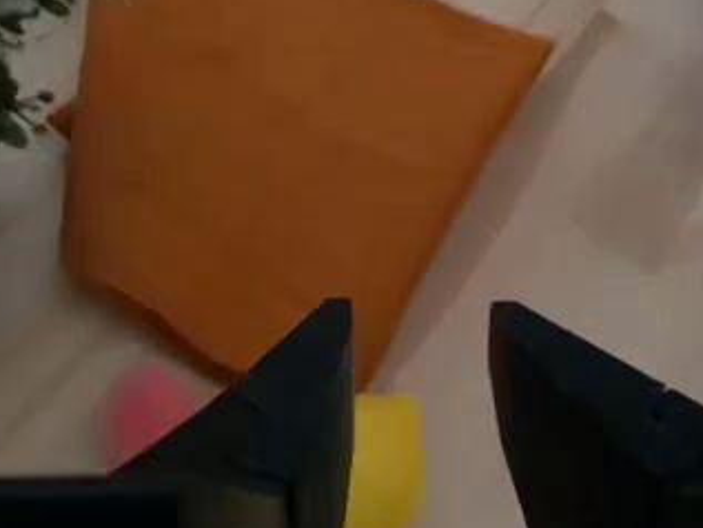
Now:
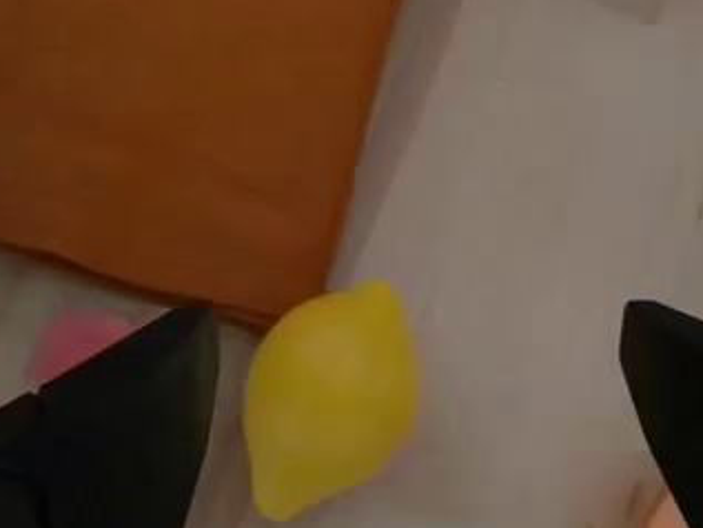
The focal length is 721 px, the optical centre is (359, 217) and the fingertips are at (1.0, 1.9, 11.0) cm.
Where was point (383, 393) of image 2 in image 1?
[397, 484]
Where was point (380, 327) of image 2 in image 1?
[403, 430]
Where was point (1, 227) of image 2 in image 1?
[119, 282]
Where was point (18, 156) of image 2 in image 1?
[145, 237]
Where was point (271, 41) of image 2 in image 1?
[355, 207]
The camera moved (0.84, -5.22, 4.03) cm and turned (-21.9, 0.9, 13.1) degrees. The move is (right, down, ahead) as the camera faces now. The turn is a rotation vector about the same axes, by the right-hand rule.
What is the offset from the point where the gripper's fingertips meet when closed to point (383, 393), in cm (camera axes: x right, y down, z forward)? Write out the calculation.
Same point in image 1: (397, 484)
Lens distortion: small
Corrected for the turn = (397, 484) rotated by (21.9, -0.9, -13.1) degrees = (409, 186)
Disparity in y = 186 - 393 = -207 px
Pixels from centre = 186 - 217 = -31 px
Depth = (focal length * move down - pixels from centre * move ahead) / disparity = (721 * (-5.22) - (-31) * 4.03) / (-207) = (-3763.62 - (-124.93)) / (-207) = -3638.69 / (-207) = 17.6 cm
Right of the camera = (x - centre x) * depth / focal length = (383 - 359) * 17.6 / 721 = 0.6 cm
Down from the camera = (y - centre y) * depth / focal length = (393 - 217) * 17.6 / 721 = 4.3 cm
Offset = (right, down, depth) - fingertips = (0.6, 4.3, 17.6) - (1.0, 1.9, 11.0) = (-0.4, 2.4, 6.6) cm
Is that point where the fingertips would close? no
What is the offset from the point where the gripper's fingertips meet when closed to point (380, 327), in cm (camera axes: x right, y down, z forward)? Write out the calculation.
Same point in image 1: (403, 430)
Lens distortion: small
Corrected for the turn = (403, 430) rotated by (21.9, -0.9, -13.1) degrees = (405, 137)
Disparity in y = 137 - 327 = -190 px
Pixels from centre = 137 - 217 = -80 px
Depth = (focal length * move down - pixels from centre * move ahead) / disparity = (721 * (-5.22) - (-80) * 4.03) / (-190) = (-3763.62 - (-322.4)) / (-190) = -3441.22 / (-190) = 18.1 cm
Right of the camera = (x - centre x) * depth / focal length = (380 - 359) * 18.1 / 721 = 0.5 cm
Down from the camera = (y - centre y) * depth / focal length = (327 - 217) * 18.1 / 721 = 2.8 cm
Offset = (right, down, depth) - fingertips = (0.5, 2.8, 18.1) - (1.0, 1.9, 11.0) = (-0.5, 0.9, 7.1) cm
Is that point where the fingertips would close? no
